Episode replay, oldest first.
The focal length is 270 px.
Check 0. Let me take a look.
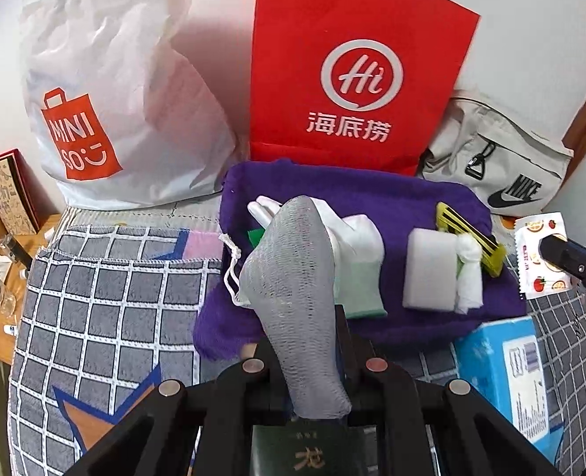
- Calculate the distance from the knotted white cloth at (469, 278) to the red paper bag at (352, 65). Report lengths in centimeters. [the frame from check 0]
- It comes to 25.2 centimetres.
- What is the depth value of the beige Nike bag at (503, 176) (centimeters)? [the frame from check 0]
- The depth is 31.3 centimetres.
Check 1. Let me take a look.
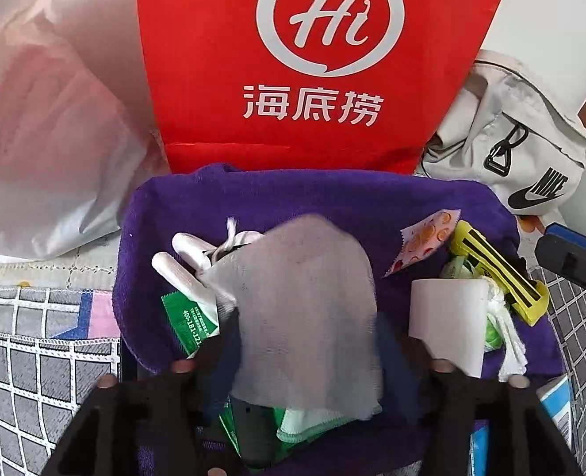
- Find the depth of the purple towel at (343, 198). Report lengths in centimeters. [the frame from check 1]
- 22.1 centimetres.
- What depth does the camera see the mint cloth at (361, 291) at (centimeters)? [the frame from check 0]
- About 24.9 centimetres.
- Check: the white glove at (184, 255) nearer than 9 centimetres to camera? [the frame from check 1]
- nope
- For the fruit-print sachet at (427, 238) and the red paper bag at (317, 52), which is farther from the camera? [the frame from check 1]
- That would be the fruit-print sachet.
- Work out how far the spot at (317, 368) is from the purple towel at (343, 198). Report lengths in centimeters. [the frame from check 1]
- Around 14.2 centimetres, point to point.
